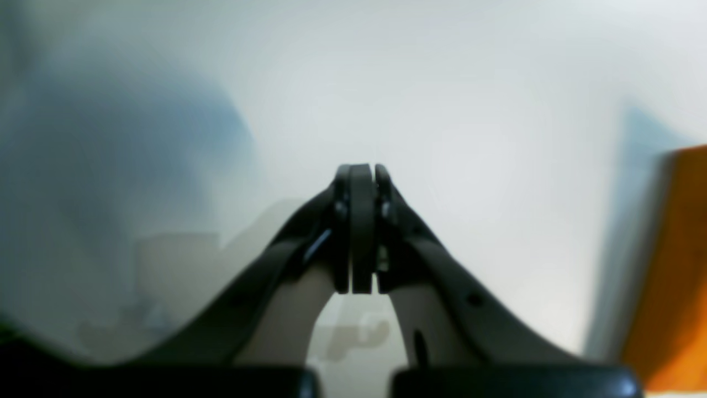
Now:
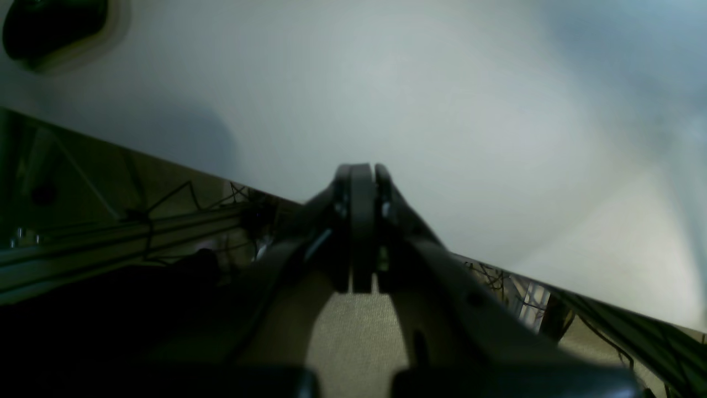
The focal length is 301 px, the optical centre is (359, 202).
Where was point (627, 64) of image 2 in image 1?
hidden
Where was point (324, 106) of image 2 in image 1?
[111, 262]
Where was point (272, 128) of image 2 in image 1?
[51, 282]
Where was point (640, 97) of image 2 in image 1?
hidden
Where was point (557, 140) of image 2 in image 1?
[350, 313]
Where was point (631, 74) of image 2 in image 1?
hidden
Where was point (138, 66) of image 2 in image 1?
out of view
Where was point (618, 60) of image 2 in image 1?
hidden
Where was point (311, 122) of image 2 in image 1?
[95, 279]
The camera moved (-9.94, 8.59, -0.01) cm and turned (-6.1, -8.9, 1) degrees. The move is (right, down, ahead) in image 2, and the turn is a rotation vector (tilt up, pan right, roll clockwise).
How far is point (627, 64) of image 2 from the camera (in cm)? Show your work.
Same point in image 1: hidden, so can't triangulate
Depth by eye ≈ 17.8 cm
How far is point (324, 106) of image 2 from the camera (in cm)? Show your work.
Same point in image 1: (111, 262)
Lens distortion: small
Without the rotation = (111, 262) rotated by (6.1, 8.9, -1) degrees = (185, 228)
Disparity in x = 185 − 324 = -139 px
Pixels from centre = 185 − 359 = -174 px
Depth = (focal length × move right − pixels from centre × move ahead) ÷ disparity = (301 × (-9.94) − (-174) × (-0.01)) ÷ (-139) = (-2991.94 − 1.74) ÷ (-139) = -2993.68 ÷ (-139) = 21.5 cm
